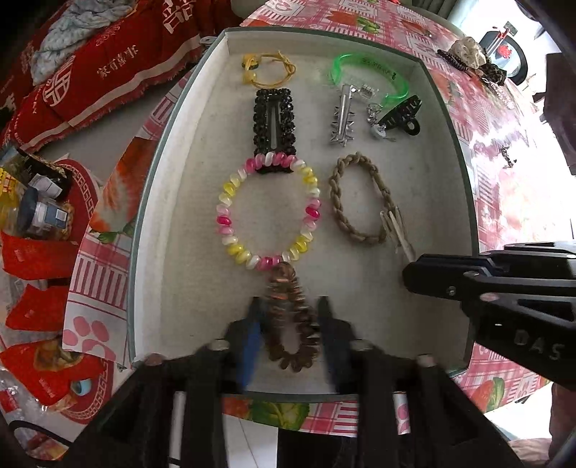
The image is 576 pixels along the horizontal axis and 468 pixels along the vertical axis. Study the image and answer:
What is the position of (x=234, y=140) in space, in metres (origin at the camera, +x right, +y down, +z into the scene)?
(-0.040, -0.077, 0.145)

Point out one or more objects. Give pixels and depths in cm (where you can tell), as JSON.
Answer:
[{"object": "brown coil hair tie", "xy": [289, 317]}, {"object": "tray", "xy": [187, 215], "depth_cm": 13.5}]

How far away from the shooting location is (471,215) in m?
0.116

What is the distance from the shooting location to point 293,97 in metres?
0.153

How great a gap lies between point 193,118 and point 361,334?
0.195 metres

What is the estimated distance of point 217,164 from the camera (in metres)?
0.142

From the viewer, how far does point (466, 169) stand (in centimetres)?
11.9

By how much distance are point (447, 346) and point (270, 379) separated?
0.125 meters

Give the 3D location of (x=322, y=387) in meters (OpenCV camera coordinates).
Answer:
(0.019, 0.084, 0.112)

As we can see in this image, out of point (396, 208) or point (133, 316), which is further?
point (396, 208)

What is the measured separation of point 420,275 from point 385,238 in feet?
0.115

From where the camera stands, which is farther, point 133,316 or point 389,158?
point 389,158

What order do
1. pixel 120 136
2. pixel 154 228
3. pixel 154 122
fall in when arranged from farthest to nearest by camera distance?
pixel 120 136 > pixel 154 122 > pixel 154 228

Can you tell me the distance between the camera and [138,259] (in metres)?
0.101

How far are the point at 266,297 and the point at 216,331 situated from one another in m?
0.039

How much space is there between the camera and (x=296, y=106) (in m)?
0.151

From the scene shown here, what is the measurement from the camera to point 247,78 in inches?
5.92

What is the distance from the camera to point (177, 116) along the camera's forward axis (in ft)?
0.386
